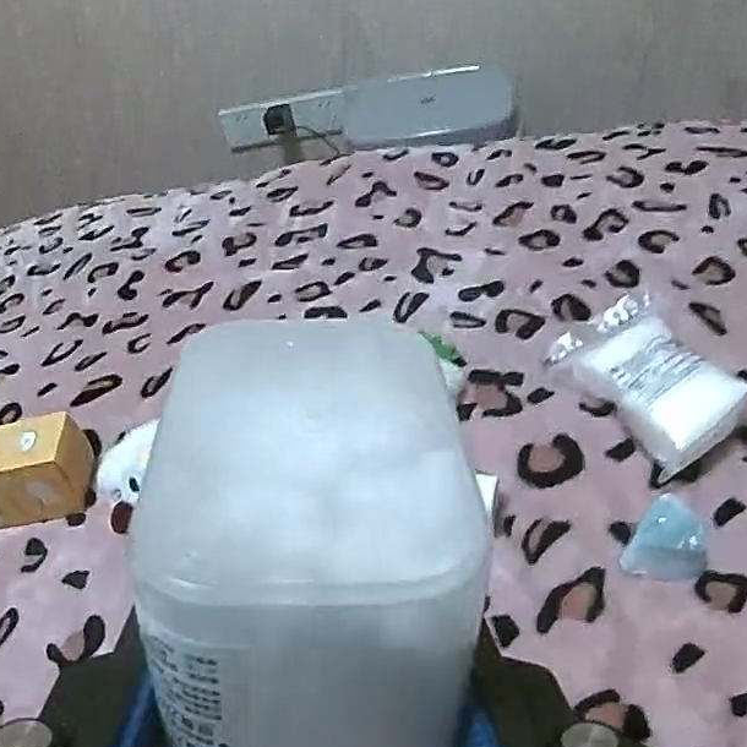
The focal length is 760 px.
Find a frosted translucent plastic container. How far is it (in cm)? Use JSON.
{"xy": [307, 541], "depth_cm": 7.8}
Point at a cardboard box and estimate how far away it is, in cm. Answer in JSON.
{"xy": [28, 469], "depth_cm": 41.8}
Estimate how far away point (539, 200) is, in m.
0.599
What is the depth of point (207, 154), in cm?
146.9
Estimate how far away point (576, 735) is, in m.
0.076
